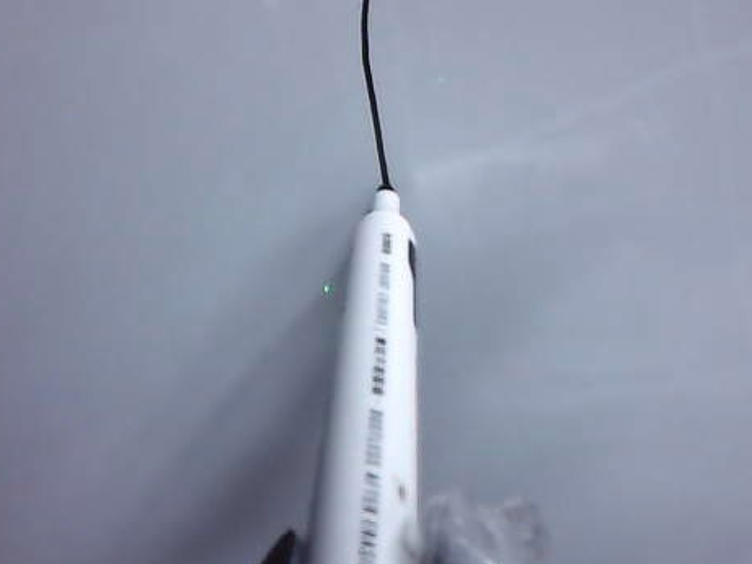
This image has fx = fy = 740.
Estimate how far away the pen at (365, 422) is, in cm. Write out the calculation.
Real size ≈ 1.3 cm
Edge pixels: (330, 418), (417, 429)
Size in the image = √((417 − 330)² + (429 − 418)²) = 88 px
Distance = focal length × real size ÷ size in the image = 740 × 1.3 ÷ 88 = 10.9 cm
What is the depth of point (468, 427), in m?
0.197
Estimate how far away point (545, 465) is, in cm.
19.7
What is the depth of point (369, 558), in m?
0.084
